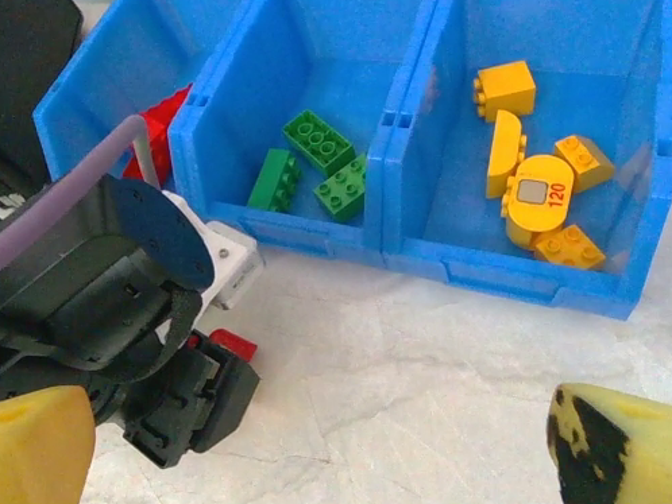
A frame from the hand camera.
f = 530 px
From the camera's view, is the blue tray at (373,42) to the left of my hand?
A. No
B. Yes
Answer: A
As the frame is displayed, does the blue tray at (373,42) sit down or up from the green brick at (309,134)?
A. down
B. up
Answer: B
